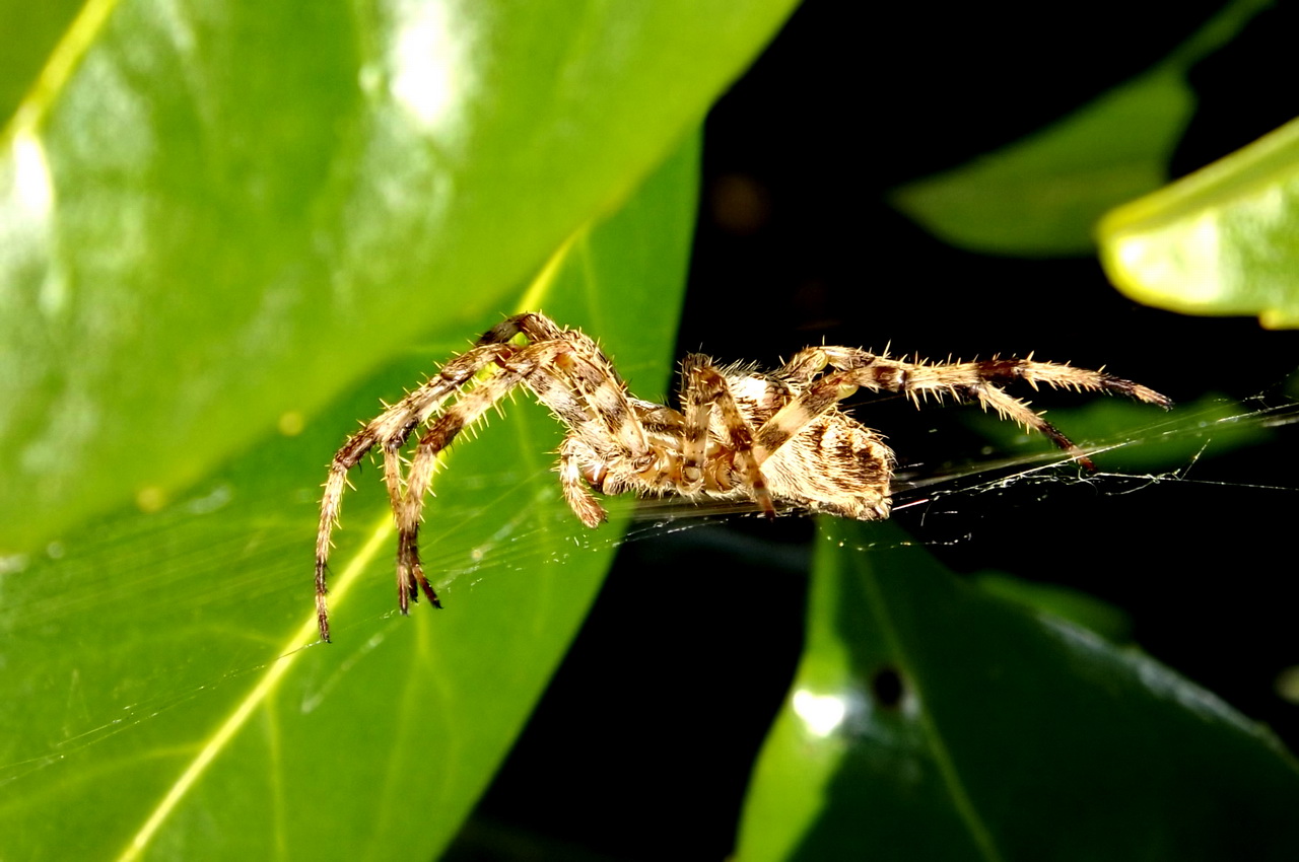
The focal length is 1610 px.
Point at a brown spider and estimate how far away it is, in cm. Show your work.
Position in the image: (680, 443)
Opposite edges: (335, 455), (1154, 390)
Apparent size = √((1154 − 335)² + (455 − 390)²) = 822 px
Physical size ≈ 3.0 cm
Depth = focal length × physical size ÷ apparent size = 1610 × 3.0 ÷ 822 = 5.9 cm
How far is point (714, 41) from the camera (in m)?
0.043
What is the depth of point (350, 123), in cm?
4.3
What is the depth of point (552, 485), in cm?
6.0
